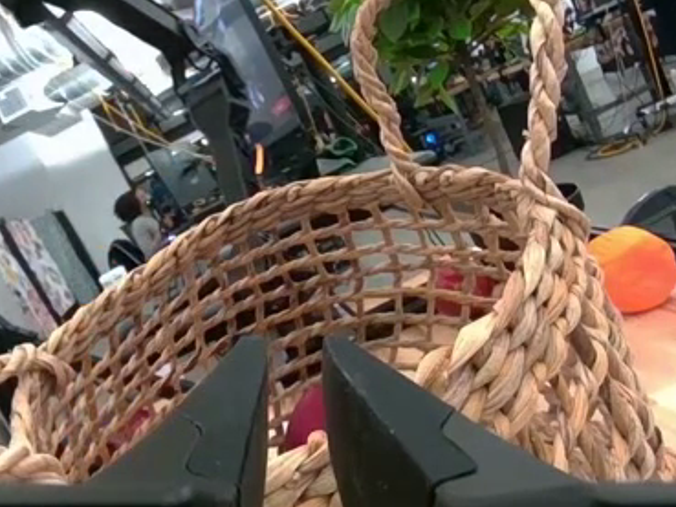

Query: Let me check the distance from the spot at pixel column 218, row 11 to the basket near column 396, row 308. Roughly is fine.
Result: 947 millimeters
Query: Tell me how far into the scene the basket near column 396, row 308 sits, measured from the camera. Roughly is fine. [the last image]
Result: 404 millimeters
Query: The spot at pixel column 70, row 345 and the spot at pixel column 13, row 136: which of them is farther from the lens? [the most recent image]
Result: The spot at pixel column 13, row 136
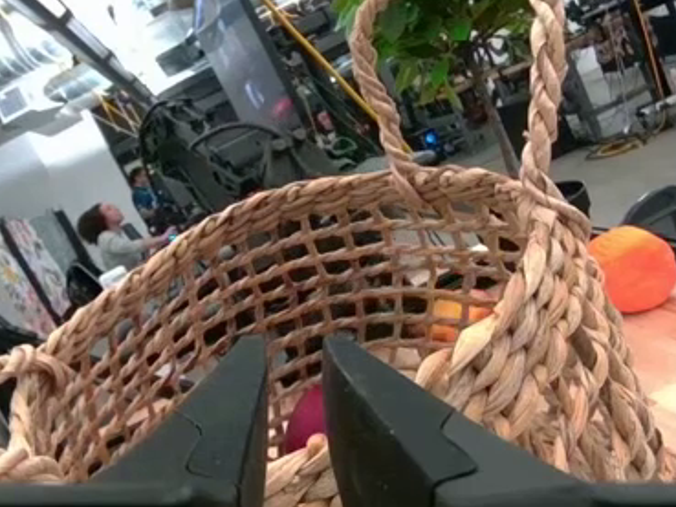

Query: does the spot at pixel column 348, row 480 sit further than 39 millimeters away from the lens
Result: Yes
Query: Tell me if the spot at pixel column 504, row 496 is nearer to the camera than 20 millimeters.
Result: No
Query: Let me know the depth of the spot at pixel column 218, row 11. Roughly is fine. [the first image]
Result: 1148 millimeters
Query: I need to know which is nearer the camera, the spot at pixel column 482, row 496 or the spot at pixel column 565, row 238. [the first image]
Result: The spot at pixel column 482, row 496
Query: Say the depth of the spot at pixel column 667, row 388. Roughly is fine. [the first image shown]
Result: 445 millimeters
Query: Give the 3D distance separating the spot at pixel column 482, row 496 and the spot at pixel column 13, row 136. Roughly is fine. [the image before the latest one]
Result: 5662 millimeters
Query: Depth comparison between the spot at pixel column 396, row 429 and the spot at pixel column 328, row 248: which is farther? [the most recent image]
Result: The spot at pixel column 328, row 248
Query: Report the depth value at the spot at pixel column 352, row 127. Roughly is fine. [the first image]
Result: 1507 millimeters
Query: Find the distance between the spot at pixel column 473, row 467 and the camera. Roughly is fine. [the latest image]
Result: 63 millimeters
